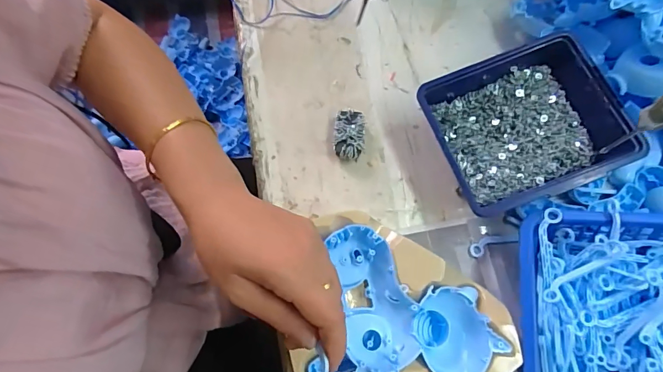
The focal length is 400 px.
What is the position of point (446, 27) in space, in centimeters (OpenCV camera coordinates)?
(14.0, -19.3, 48.3)

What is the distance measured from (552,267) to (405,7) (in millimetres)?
342

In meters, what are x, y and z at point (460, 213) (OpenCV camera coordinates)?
(0.132, 0.028, 0.405)

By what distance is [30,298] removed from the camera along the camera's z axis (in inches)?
8.09

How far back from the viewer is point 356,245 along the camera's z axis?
351 millimetres

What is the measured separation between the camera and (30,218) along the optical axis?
0.20m

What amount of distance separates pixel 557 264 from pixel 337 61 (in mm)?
309

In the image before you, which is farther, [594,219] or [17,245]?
[594,219]

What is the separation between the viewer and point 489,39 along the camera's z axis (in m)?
0.48

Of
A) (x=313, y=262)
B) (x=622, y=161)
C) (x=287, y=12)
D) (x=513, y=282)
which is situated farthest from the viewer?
(x=287, y=12)

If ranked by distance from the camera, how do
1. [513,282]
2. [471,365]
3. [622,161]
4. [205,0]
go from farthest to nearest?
1. [205,0]
2. [513,282]
3. [622,161]
4. [471,365]

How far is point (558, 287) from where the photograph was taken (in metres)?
0.34

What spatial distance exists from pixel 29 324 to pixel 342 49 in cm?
39.2

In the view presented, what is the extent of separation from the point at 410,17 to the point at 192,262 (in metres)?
0.38

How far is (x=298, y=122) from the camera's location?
0.44 m

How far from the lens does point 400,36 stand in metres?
0.47

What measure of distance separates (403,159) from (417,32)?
0.544 feet

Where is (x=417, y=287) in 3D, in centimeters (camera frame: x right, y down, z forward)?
(7.2, 8.5, 33.2)

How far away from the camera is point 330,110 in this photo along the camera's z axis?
1.443 ft

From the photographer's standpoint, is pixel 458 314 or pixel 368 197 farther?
pixel 368 197

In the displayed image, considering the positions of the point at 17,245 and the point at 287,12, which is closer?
the point at 17,245

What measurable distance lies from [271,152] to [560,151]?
29.1 cm

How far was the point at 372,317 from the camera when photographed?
0.34 m
